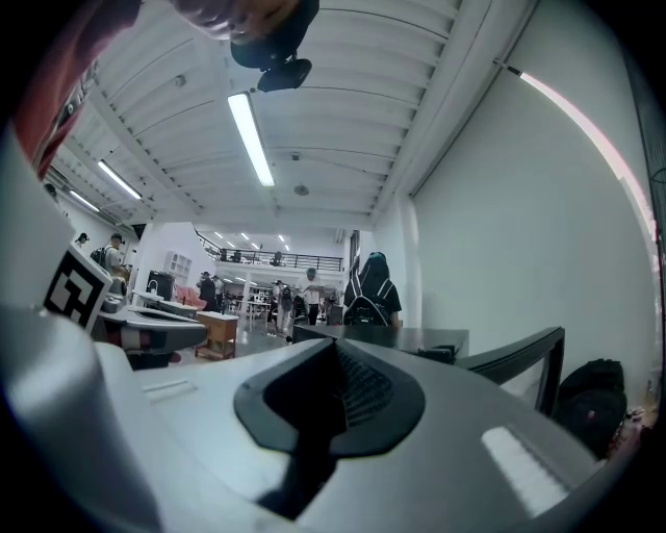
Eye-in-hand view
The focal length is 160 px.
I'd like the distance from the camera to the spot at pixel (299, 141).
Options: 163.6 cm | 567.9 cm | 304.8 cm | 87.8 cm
163.6 cm
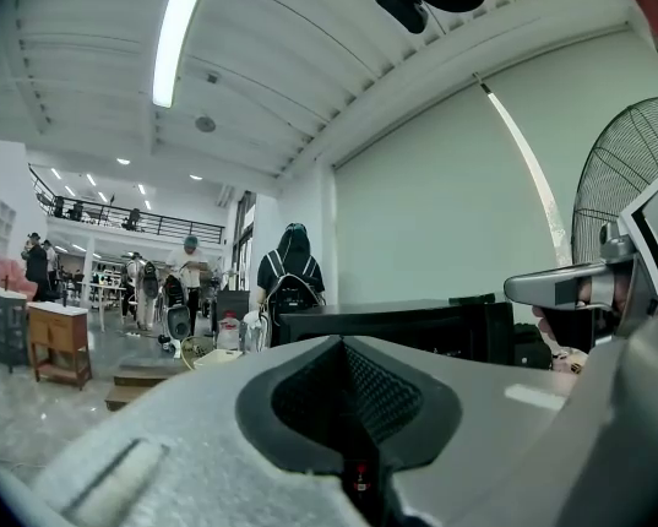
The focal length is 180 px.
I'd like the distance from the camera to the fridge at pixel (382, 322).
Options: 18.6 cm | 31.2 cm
31.2 cm
